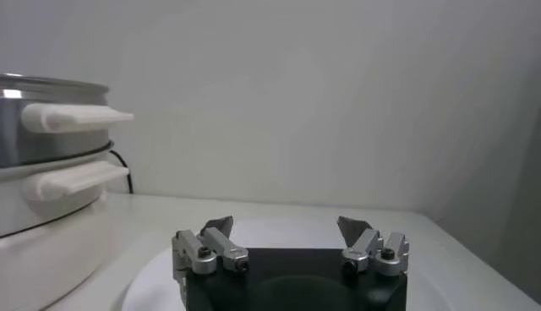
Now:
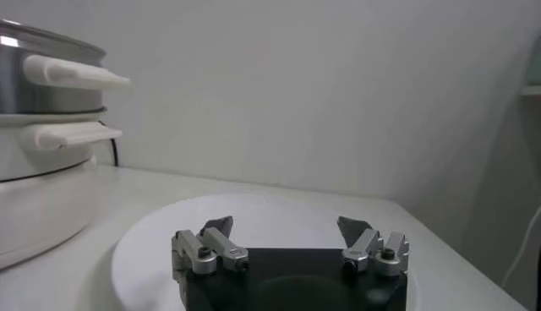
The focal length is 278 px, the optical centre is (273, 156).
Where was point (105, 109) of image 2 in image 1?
[112, 144]
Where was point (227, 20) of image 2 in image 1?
[232, 39]
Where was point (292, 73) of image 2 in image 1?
[302, 87]
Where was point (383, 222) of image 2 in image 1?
[410, 241]
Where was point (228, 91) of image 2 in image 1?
[238, 111]
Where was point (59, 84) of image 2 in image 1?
[58, 130]
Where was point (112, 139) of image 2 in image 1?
[125, 167]
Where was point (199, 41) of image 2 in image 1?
[206, 63]
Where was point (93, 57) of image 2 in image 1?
[95, 94]
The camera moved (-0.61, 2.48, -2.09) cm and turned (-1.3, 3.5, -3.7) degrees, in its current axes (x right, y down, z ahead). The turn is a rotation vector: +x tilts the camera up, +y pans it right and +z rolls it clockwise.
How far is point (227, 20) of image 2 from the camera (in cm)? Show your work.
Same point in image 1: (232, 39)
Lens distortion: small
With the camera's turn undone = (232, 39) rotated by (1.3, -3.5, 3.7) degrees = (222, 27)
Disparity in y = 27 - 20 = 7 px, too small to triangulate
Estimated depth ≈ 55.0 cm
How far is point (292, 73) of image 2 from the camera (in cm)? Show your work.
Same point in image 1: (302, 87)
Lens distortion: small
With the camera's turn undone = (302, 87) rotated by (1.3, -3.5, 3.7) degrees = (290, 82)
Disparity in y = 82 - 73 = 9 px, too small to triangulate
Estimated depth ≈ 57.1 cm
